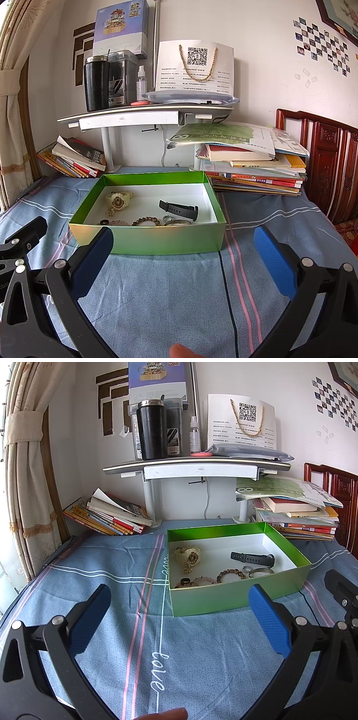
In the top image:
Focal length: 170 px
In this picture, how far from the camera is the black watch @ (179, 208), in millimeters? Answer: Roughly 369mm.
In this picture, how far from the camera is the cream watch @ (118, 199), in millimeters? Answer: Roughly 401mm.
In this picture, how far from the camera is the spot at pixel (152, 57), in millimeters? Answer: Roughly 499mm.
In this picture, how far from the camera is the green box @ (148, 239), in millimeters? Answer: Roughly 263mm.
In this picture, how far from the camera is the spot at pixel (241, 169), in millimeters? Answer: Roughly 422mm.
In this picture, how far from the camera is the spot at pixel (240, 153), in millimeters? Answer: Roughly 391mm.
